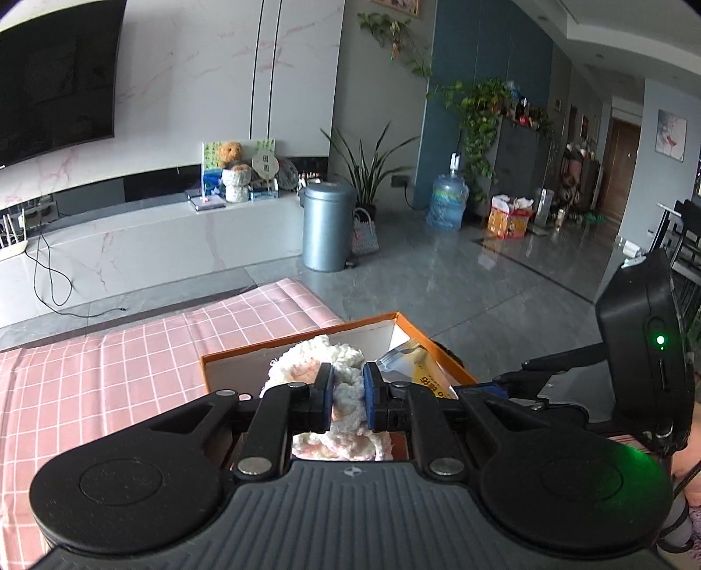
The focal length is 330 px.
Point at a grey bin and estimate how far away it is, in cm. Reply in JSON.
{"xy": [329, 202], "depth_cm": 144.1}
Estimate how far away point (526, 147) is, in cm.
246.1
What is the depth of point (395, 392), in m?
0.107
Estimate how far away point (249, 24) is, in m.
1.171
